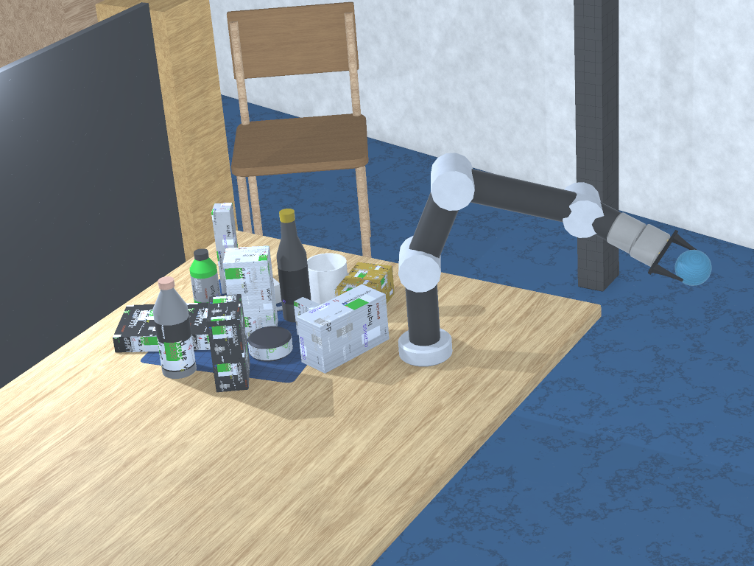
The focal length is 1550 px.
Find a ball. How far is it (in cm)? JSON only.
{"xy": [693, 267], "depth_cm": 284.0}
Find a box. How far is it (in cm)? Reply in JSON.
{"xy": [252, 284], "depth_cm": 302.4}
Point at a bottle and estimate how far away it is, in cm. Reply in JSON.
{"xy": [291, 265], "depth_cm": 306.7}
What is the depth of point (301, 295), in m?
3.101
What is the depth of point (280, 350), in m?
2.985
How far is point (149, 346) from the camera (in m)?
3.057
